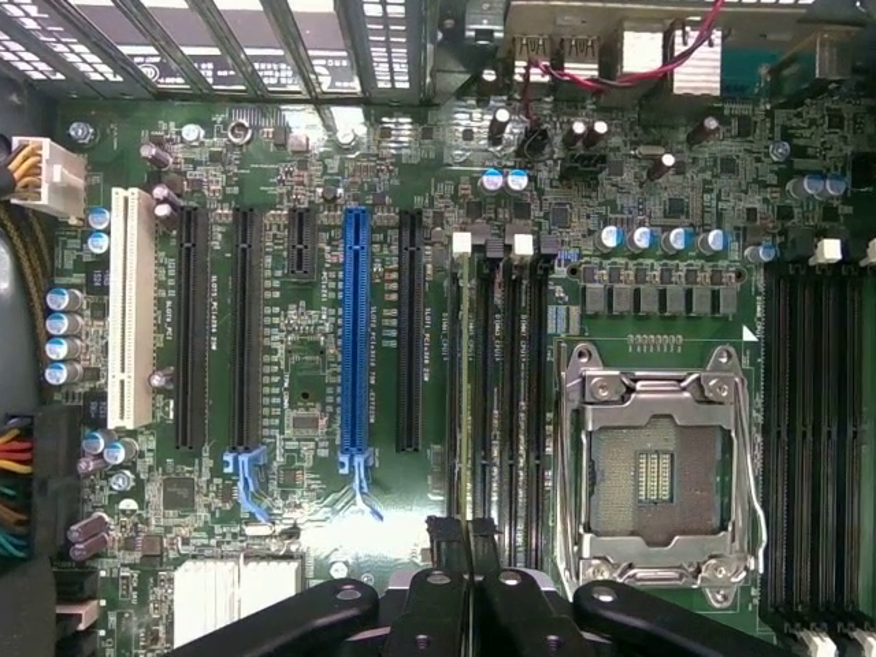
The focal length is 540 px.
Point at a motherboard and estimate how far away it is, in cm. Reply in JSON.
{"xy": [381, 325], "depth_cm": 21.0}
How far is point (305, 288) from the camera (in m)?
0.21
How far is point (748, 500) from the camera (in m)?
0.21
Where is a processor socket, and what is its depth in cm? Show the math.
Location: (659, 503)
Edge pixels: (658, 584), (664, 370)
Size in pixels = √((664 - 658)² + (584 - 370)²) = 214 px
Real size ≈ 8.4 cm
Depth = focal length · real size / size in pixels = 540 · 8.4 / 214 = 21.2 cm
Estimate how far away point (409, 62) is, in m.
0.18
